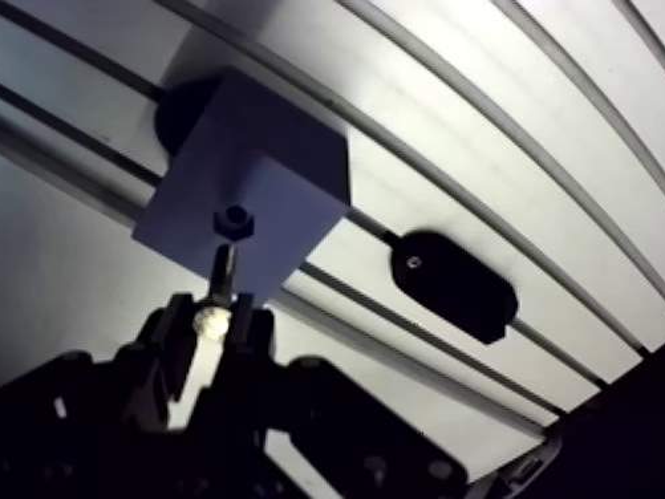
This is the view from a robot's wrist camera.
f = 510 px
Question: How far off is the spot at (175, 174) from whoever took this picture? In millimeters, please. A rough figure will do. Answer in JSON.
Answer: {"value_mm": 208}

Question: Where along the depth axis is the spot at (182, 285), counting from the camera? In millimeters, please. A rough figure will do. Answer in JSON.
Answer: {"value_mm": 323}

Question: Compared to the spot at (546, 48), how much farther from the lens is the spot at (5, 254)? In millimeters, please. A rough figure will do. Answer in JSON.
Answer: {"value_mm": 63}

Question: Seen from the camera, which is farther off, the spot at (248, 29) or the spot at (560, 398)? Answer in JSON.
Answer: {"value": "spot at (560, 398)"}

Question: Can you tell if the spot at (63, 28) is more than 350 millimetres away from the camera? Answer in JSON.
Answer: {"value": false}

